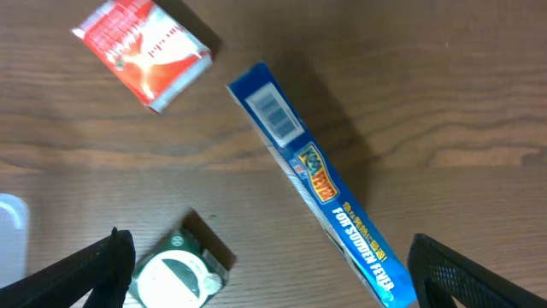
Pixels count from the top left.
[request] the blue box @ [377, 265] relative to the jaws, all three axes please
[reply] 6.2 cm to the right, 5.6 cm down, 4.8 cm forward
